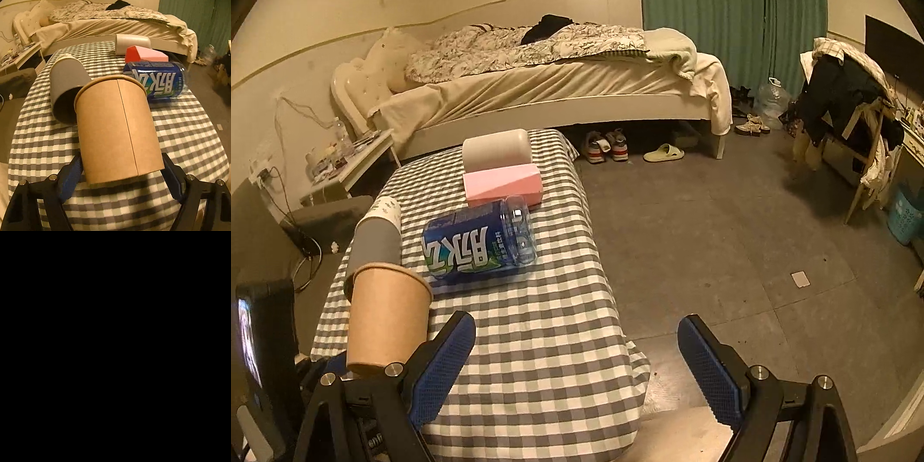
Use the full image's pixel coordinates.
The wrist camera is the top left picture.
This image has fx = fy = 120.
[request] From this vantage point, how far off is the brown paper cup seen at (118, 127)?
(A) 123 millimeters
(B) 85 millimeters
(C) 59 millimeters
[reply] (B)
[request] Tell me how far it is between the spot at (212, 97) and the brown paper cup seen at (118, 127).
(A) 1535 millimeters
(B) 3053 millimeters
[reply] (A)
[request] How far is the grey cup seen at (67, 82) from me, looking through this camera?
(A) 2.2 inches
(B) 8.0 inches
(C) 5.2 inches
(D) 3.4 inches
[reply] (C)
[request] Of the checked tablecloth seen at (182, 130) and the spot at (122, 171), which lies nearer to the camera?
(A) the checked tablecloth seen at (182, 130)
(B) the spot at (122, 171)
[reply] (B)
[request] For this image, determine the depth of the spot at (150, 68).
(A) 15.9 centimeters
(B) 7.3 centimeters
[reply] (A)
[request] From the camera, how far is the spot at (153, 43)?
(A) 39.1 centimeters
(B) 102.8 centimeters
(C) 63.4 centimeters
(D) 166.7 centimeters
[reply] (B)
